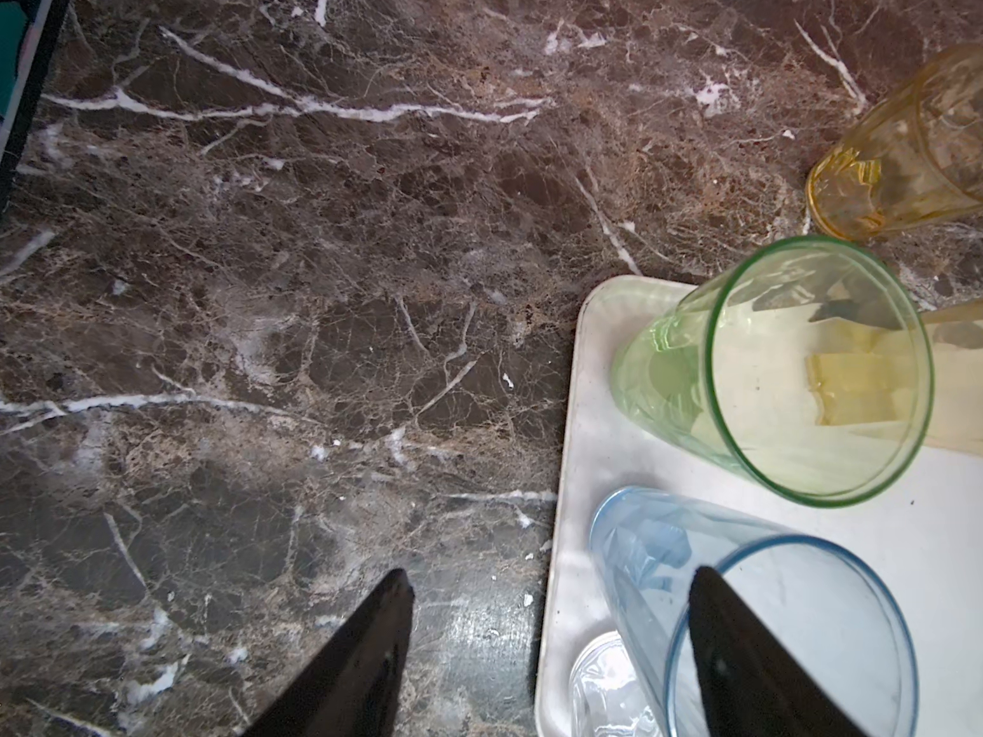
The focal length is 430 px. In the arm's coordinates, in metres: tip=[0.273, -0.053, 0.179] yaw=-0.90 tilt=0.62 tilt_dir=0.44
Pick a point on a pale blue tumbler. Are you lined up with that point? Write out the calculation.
Pale blue tumbler: at (828, 606)
Going straight down, the gripper lands at: (498, 476)
Gap right in the image ≈ 0.112 m
Gap up in the image ≈ -0.029 m
Image right, in the arm's axes = (cos(yaw), sin(yaw)) = (cos(-0.90), sin(-0.90)) = (0.622, -0.783)
Image up, in the arm's axes = (-sin(yaw), cos(yaw)) = (0.783, 0.622)
Move = gap right × image right + gap up × image up = 0.112 × (0.622, -0.783) + (-0.029) × (0.783, 0.622) = (0.047, -0.106) m
Goal = tip + move = (0.273, -0.053) + (0.047, -0.106) = (0.320, -0.159) m
Length of the move = √(0.047² + (-0.106)²) = 0.116 m
Lined up (within 0.02 m)? 0.116 ≥ 0.02, so no
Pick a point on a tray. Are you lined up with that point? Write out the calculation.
Tray: at (972, 537)
Going straight down, the gripper lands at: (498, 476)
Gap right in the image ≈ 0.332 m
Gap up in the image ≈ -0.049 m
Image right, in the arm's axes = (cos(yaw), sin(yaw)) = (cos(-0.90), sin(-0.90)) = (0.622, -0.783)
Image up, in the arm's axes = (-sin(yaw), cos(yaw)) = (0.783, 0.622)
Move = gap right × image right + gap up × image up = 0.332 × (0.622, -0.783) + (-0.049) × (0.783, 0.622) = (0.168, -0.290) m
Goal = tip + move = (0.273, -0.053) + (0.168, -0.290) = (0.441, -0.343) m
Length of the move = √(0.168² + (-0.290)²) = 0.335 m
Lined up (within 0.02 m)? 0.335 ≥ 0.02, so no
